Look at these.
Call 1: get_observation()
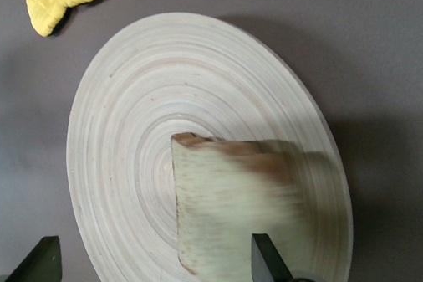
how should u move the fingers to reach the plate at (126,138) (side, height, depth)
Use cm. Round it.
Move 4 centimetres left, 2 centimetres up and 18 centimetres forward.

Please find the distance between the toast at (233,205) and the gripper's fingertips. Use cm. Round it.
My estimate: 9 centimetres.

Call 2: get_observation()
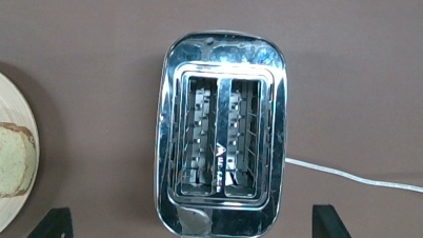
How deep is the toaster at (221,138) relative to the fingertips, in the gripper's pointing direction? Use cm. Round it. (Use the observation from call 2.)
Approx. 32 centimetres.

